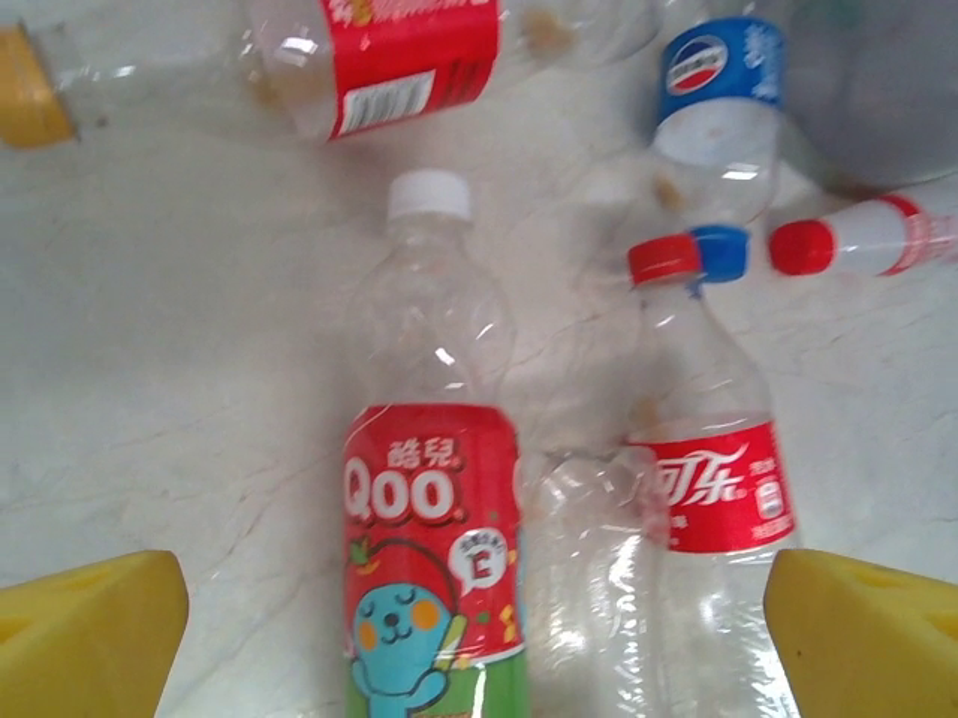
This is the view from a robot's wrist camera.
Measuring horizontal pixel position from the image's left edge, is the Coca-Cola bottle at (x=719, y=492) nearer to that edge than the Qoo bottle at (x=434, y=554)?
No.
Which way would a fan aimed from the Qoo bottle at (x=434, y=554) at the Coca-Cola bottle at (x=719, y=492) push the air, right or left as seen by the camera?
Right.
